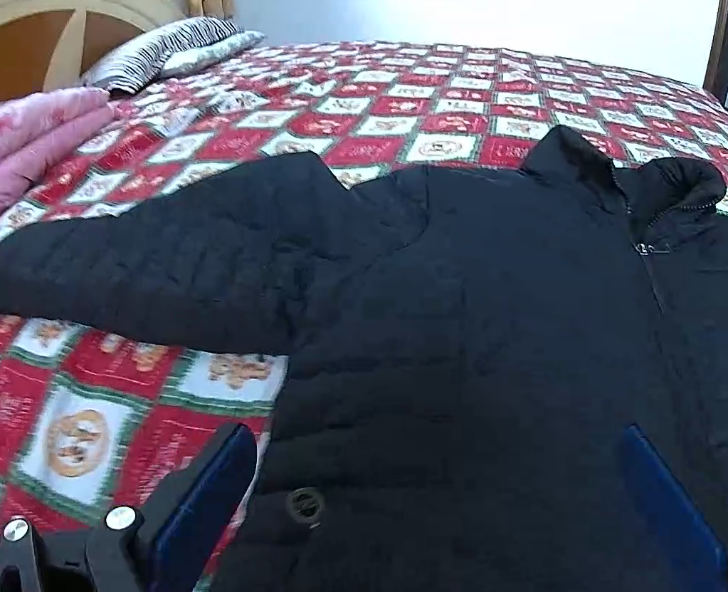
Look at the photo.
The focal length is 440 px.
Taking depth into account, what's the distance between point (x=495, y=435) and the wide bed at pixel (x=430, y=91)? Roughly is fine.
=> 68 cm
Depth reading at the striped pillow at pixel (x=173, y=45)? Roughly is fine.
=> 111 cm
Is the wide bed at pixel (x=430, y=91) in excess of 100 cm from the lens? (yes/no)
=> No
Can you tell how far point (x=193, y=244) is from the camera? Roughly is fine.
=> 33 cm
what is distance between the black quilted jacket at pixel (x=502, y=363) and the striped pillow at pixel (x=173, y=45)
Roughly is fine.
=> 137 cm
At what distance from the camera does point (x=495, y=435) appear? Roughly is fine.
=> 19 cm
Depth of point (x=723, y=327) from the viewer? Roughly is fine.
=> 23 cm
